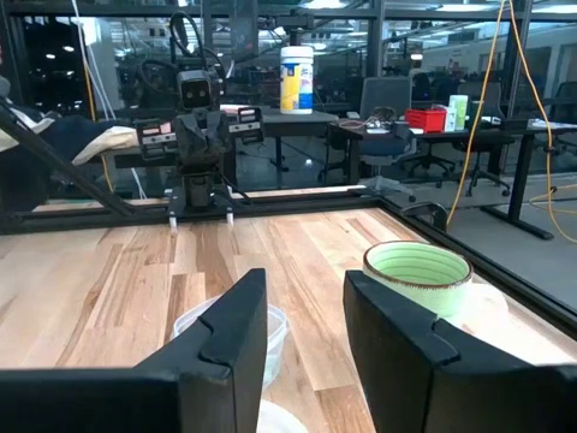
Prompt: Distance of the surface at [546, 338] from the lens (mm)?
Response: approx. 403 millimetres

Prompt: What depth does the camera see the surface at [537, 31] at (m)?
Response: approx. 4.217 metres

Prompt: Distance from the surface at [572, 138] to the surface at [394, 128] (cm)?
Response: approx. 316.9 centimetres

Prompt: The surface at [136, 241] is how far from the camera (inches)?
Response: approx. 25.3 inches

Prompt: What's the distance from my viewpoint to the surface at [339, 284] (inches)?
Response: approx. 20.1 inches

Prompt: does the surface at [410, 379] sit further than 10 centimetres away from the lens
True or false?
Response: false

